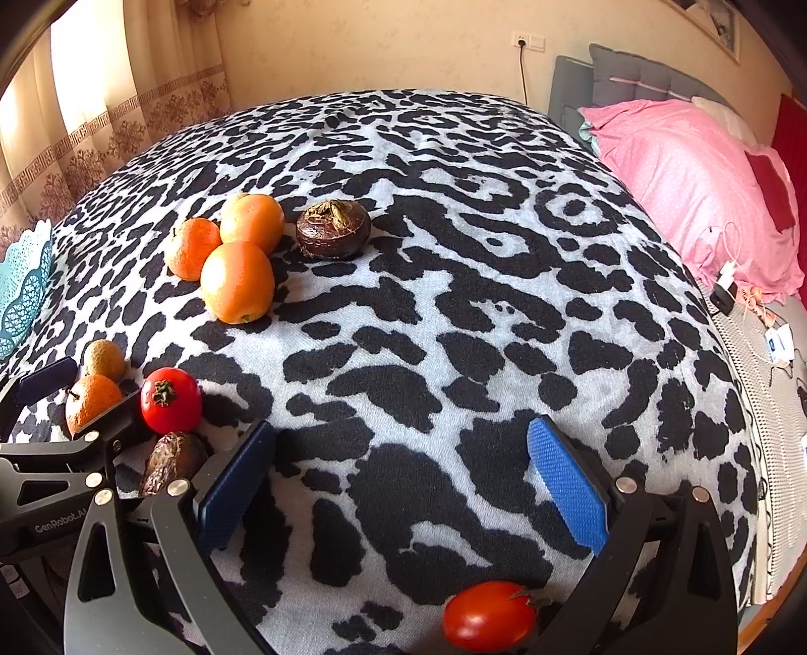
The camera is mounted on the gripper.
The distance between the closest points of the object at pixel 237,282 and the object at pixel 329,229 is 0.9 in.
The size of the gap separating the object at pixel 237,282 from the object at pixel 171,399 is 1.2 in.
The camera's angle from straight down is 34°.
